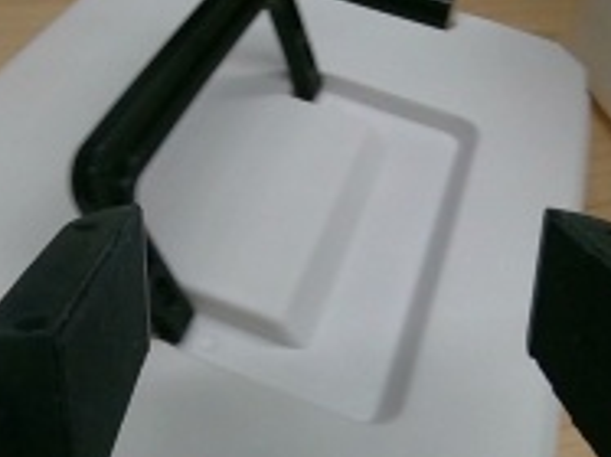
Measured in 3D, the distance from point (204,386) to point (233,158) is 7.1 cm.
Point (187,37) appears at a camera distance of 16.7 cm.
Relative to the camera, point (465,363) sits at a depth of 16.7 cm.
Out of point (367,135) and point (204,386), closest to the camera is point (204,386).
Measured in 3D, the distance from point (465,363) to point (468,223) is 4.4 cm.
